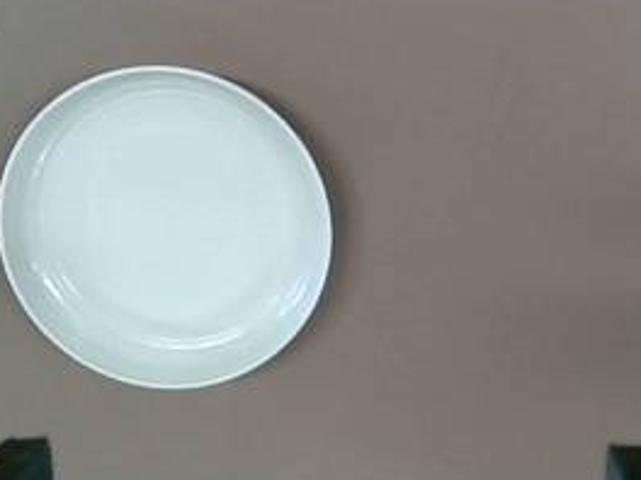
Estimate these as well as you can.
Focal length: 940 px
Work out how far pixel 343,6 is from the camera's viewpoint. around 21.2 in
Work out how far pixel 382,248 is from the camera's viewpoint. around 23.0 in
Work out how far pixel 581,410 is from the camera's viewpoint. around 23.8 in
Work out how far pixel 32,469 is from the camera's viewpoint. around 5.9 in
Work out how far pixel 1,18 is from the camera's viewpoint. around 22.1 in
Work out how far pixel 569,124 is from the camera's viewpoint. around 21.6 in
